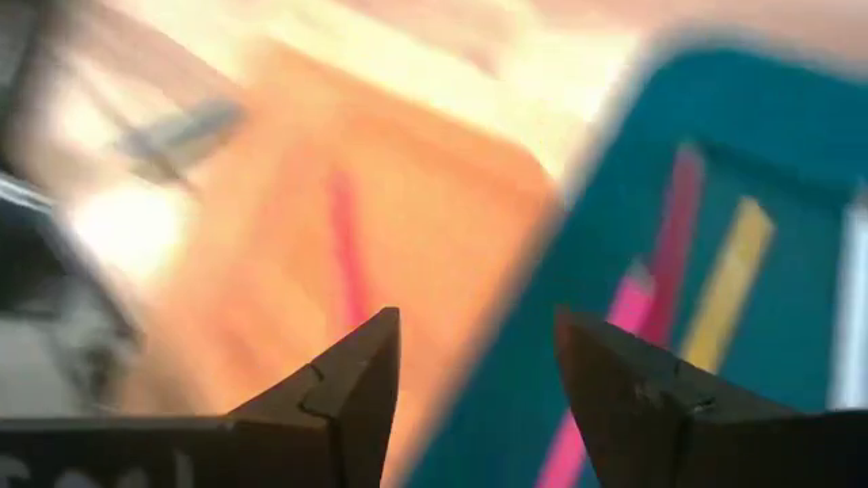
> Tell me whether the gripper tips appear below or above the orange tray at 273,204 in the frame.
Below.
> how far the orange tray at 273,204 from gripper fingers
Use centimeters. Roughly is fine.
25 cm.
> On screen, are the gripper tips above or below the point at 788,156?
Below.
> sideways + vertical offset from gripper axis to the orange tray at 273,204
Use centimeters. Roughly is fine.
13 cm to the left; 3 cm down.
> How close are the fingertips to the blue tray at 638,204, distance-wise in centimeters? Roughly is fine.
13 cm.
